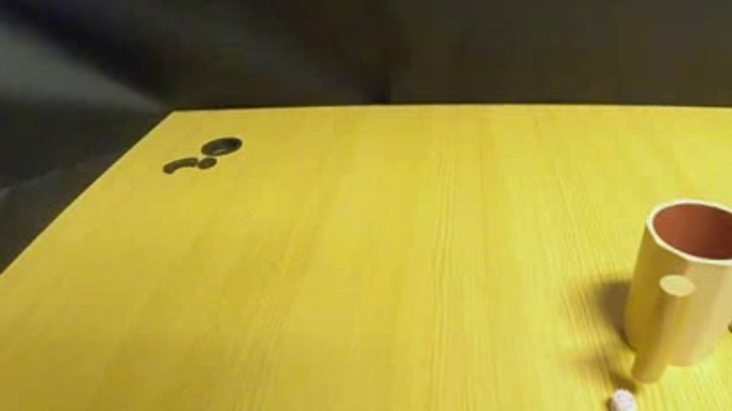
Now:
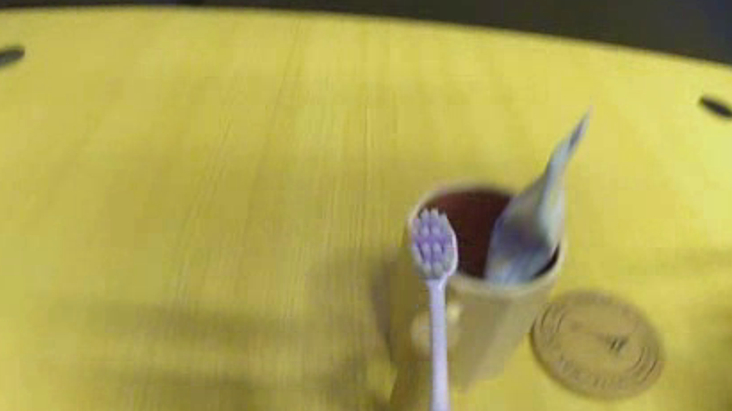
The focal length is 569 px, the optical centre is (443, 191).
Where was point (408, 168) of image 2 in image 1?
[604, 215]
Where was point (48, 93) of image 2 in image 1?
[278, 173]
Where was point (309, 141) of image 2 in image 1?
[521, 199]
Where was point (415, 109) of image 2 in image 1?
[598, 169]
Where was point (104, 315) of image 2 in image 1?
[384, 333]
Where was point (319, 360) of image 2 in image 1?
[573, 352]
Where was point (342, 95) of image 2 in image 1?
[536, 163]
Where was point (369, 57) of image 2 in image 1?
[548, 133]
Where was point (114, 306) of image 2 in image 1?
[392, 326]
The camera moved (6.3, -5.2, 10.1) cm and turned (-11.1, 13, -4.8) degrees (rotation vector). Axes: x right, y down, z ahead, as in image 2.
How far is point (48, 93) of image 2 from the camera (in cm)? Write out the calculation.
Same point in image 1: (278, 173)
Lens distortion: too large to triangulate
Estimated depth ~ 43.5 cm
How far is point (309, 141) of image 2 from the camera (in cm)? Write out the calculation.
Same point in image 1: (521, 199)
Lens distortion: too large to triangulate
Estimated depth ~ 45.0 cm
